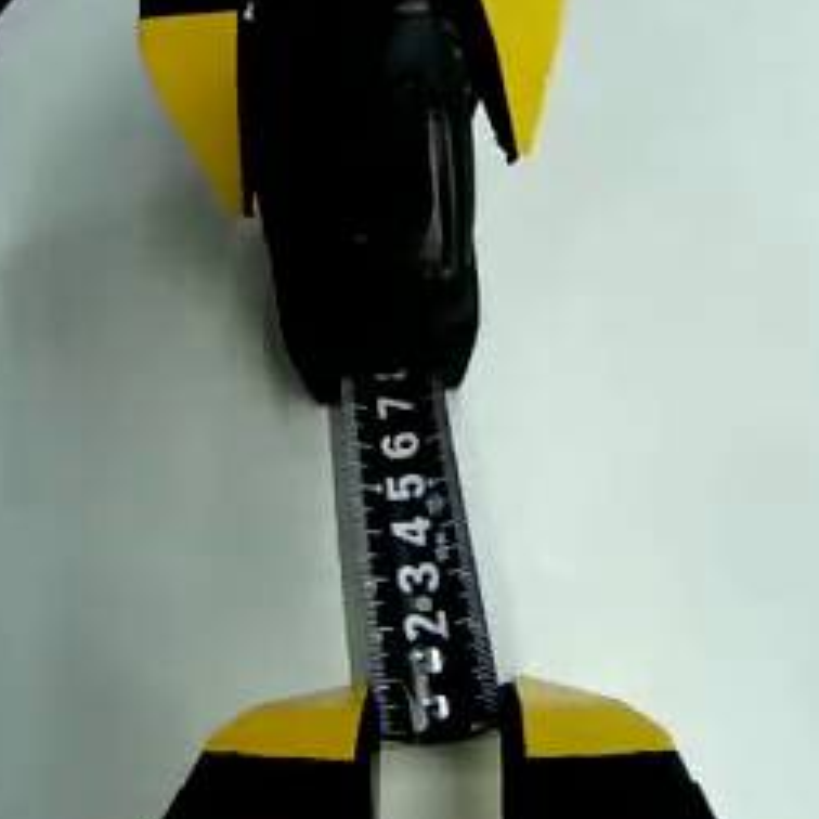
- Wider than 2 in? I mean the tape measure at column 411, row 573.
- nope
